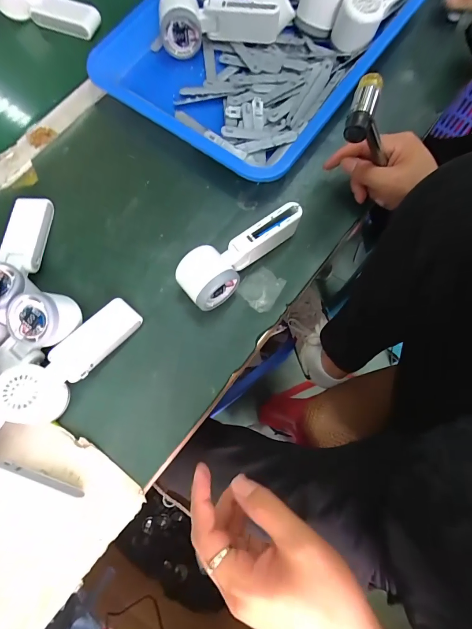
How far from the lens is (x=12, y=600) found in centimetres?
28.5

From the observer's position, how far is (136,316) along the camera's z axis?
36.9 centimetres

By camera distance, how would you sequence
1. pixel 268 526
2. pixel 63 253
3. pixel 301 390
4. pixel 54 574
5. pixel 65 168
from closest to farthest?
pixel 268 526 → pixel 54 574 → pixel 63 253 → pixel 65 168 → pixel 301 390

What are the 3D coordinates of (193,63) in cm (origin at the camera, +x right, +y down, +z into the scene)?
(-6.4, -36.5, 48.7)

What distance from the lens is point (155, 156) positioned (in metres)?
0.445

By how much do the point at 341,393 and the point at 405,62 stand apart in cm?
53.8

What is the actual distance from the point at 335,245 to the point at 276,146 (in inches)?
6.08

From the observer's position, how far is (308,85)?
17.94 inches

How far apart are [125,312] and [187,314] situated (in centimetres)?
7.3

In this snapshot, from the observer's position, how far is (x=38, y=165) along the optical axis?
1.441 feet

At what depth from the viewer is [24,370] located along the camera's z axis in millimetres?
309

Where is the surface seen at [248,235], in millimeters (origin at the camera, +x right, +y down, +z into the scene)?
(14, -88, 366)

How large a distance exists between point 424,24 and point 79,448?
73.6cm

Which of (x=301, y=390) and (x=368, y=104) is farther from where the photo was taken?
(x=301, y=390)

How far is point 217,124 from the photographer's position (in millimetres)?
449

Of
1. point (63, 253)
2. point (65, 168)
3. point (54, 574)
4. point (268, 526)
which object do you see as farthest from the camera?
point (65, 168)

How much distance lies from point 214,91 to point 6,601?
0.664 metres

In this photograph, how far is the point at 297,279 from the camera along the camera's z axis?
401 mm

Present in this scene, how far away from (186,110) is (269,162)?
0.147m

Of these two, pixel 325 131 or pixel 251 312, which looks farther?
pixel 325 131

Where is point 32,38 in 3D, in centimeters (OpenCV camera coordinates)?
(-35.3, -47.5, 56.9)

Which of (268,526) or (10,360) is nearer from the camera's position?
(268,526)

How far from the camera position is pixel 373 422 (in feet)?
1.908
